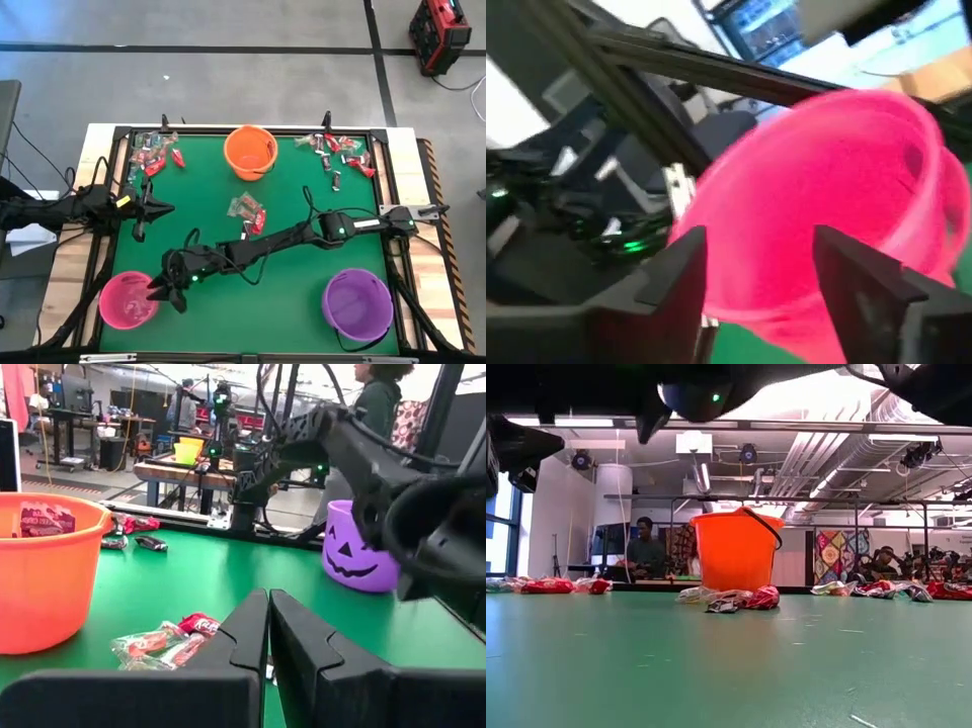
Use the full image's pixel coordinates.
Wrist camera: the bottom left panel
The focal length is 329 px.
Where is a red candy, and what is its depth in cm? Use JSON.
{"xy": [44, 519], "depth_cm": 38.5}
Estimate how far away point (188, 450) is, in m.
2.05
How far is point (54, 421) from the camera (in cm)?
474.1
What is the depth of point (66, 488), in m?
4.07
